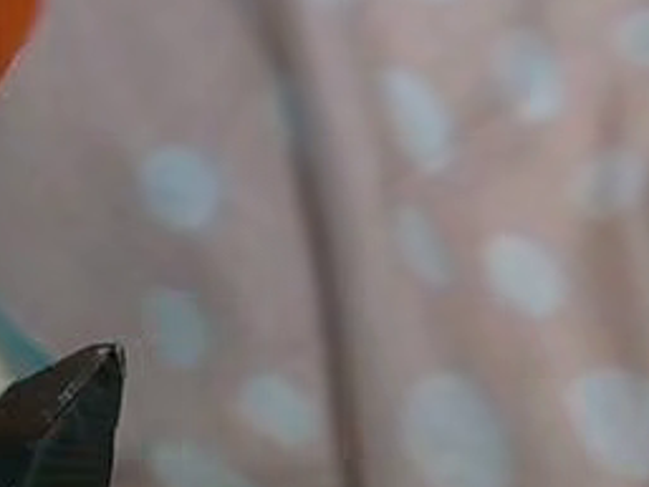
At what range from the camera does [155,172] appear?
0.496 ft

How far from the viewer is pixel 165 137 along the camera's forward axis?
0.492ft

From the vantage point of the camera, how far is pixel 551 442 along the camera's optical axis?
129 mm

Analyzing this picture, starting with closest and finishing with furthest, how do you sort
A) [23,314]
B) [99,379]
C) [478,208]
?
[99,379] → [478,208] → [23,314]

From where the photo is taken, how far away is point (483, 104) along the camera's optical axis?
14.2 cm

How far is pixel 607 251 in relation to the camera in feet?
0.460

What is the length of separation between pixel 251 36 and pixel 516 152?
41 mm

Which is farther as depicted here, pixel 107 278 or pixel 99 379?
pixel 107 278

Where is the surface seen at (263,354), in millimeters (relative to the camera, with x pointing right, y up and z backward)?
(-8, -16, -145)

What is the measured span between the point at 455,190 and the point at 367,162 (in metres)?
0.013

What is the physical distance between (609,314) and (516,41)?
0.135 ft

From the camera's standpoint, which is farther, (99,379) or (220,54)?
(220,54)

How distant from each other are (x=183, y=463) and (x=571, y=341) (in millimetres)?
62

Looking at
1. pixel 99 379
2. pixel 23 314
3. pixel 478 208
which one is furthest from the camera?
pixel 23 314

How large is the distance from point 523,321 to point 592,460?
2.0 cm

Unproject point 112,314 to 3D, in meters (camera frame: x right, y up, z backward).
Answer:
(-0.033, -0.011, -0.159)

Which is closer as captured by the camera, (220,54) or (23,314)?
(220,54)

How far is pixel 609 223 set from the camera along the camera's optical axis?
0.142 metres

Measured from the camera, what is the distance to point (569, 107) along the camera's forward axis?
145mm

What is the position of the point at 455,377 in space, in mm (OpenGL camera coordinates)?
(17, -17, -130)

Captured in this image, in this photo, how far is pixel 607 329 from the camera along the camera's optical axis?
136mm

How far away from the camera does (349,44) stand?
140 millimetres
